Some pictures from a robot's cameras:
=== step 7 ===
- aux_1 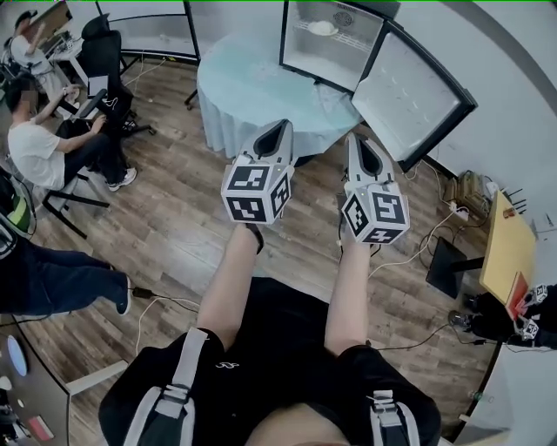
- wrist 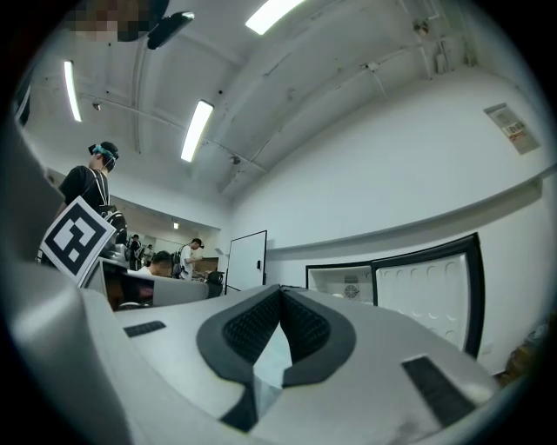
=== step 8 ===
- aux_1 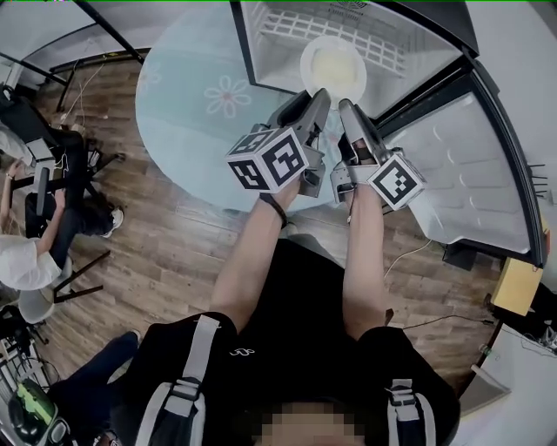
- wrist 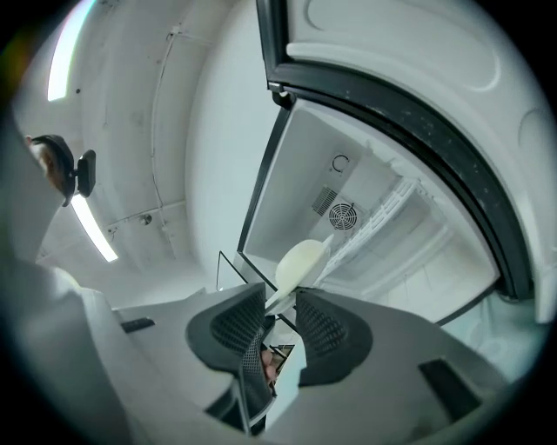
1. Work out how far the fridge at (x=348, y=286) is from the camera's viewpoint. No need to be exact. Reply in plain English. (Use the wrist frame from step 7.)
The z-distance from the camera to the fridge at (x=348, y=286) is 0.7 meters.
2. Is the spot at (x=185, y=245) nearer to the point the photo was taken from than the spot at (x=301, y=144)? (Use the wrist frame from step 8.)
no
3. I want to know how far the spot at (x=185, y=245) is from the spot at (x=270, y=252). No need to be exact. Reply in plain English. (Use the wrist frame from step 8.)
The distance of the spot at (x=185, y=245) from the spot at (x=270, y=252) is about 3.1 meters.
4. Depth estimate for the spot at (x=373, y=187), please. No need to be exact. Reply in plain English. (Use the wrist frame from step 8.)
Measured from the camera, the spot at (x=373, y=187) is 0.3 meters away.
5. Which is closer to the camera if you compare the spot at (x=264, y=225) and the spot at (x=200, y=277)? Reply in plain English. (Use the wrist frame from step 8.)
Comparing the spot at (x=264, y=225) with the spot at (x=200, y=277), the nearer to the camera is the spot at (x=264, y=225).
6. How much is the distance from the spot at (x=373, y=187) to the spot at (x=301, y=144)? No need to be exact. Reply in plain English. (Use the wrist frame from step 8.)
Taking depth into account, the spot at (x=373, y=187) and the spot at (x=301, y=144) are 0.2 meters apart.
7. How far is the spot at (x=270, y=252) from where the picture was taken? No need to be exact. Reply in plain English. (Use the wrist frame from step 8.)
Seen from the camera, the spot at (x=270, y=252) lies at a depth of 0.4 meters.
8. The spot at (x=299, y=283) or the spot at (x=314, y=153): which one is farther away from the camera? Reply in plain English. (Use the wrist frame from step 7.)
When the spot at (x=299, y=283) and the spot at (x=314, y=153) are compared by camera distance, the farther is the spot at (x=314, y=153).
